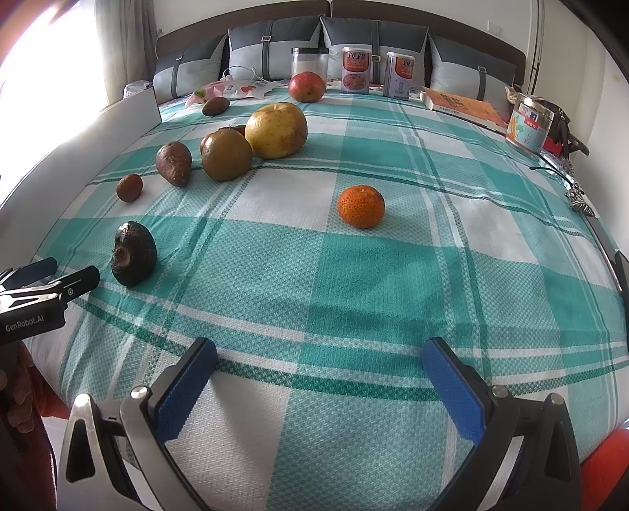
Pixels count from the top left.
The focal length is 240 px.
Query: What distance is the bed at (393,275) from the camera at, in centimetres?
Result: Around 13.5 cm
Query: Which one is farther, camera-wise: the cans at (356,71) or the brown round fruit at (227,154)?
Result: The cans
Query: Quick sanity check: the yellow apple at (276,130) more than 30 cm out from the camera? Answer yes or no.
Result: No
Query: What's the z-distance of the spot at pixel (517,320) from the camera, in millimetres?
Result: Around 112 mm
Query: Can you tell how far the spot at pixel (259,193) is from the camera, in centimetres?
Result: Around 18.4 cm
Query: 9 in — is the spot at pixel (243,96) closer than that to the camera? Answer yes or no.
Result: No
